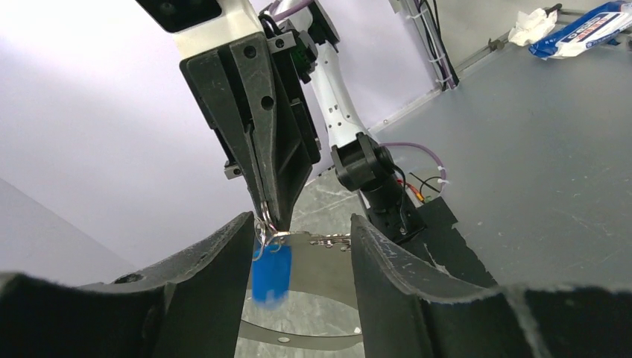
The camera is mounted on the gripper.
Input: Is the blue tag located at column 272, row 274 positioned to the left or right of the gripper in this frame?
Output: Horizontally, the blue tag located at column 272, row 274 is offset from the gripper to the left.
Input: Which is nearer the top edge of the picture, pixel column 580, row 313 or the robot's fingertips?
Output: The robot's fingertips are closer to the top edge than pixel column 580, row 313.
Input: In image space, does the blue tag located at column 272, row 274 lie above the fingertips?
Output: No.
